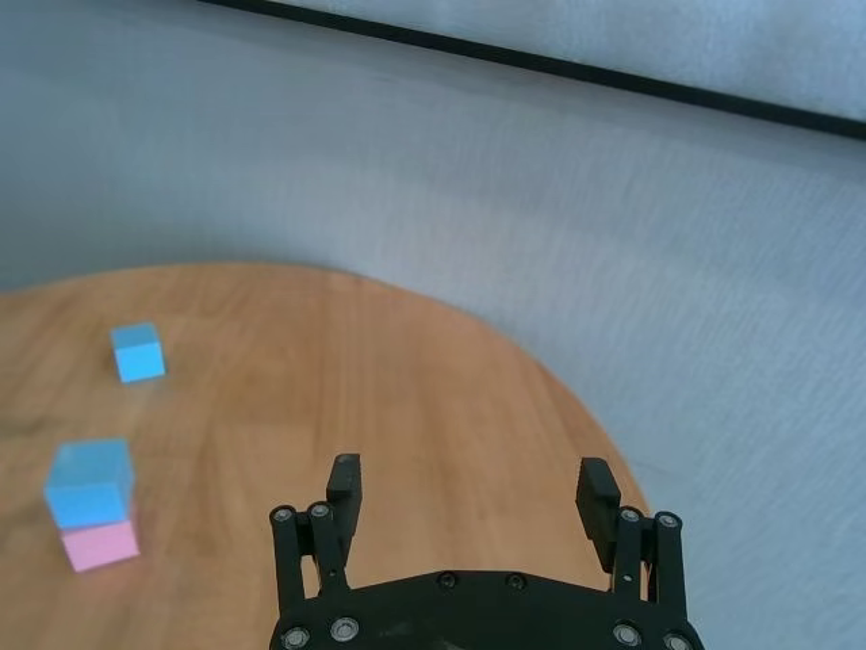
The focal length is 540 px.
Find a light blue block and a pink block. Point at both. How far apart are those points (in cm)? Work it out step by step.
Light blue block: pixel (91, 477), depth: about 25.9 cm
Pink block: pixel (95, 545), depth: about 27.4 cm
Gap in the image plane: about 4.0 cm
Depth gap = 27.4 - 25.9 = 1.5 cm
Total distance = sqrt(gap in the image plane^2 + depth gap^2) = sqrt(4.0^2 + 1.5^2) = 4.3 cm
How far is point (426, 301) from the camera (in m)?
0.566
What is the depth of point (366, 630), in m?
0.103
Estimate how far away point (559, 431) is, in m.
0.424
